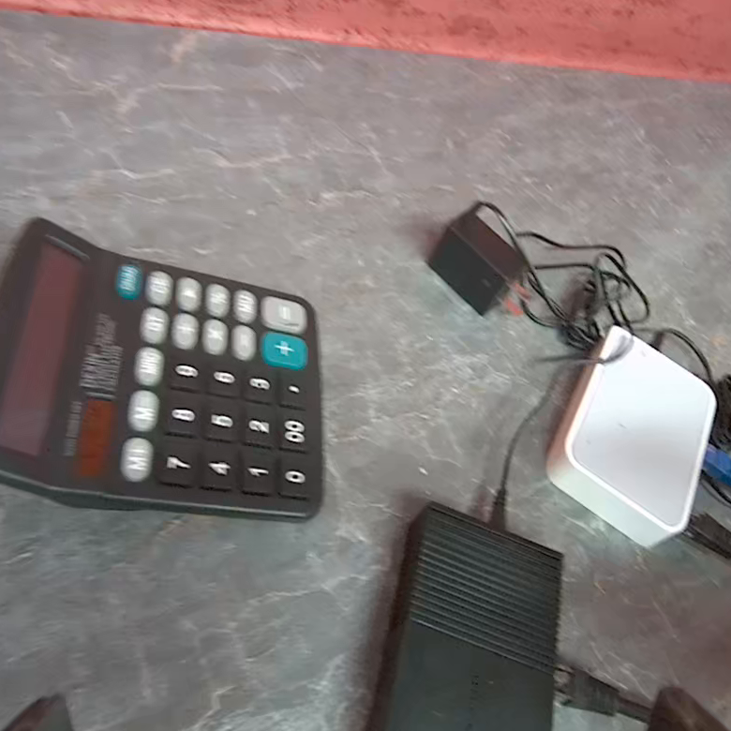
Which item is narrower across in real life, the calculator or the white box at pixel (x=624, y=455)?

the white box

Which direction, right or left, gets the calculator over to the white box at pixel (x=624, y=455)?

right

